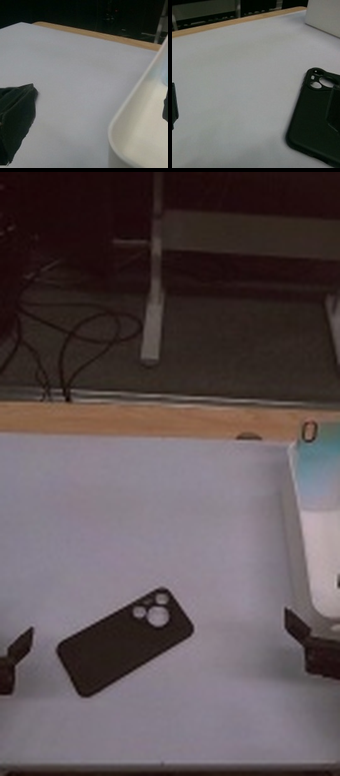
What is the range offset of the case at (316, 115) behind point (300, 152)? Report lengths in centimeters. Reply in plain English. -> The case at (316, 115) sits 2.9 centimeters further back.
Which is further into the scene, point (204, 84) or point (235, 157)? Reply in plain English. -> Point (204, 84) is deeper.
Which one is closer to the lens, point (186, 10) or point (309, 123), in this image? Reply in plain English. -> Should be point (309, 123).
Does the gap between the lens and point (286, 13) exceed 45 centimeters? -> Yes
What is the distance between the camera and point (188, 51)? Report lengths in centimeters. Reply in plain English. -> Point (188, 51) sits about 32.9 centimeters away.
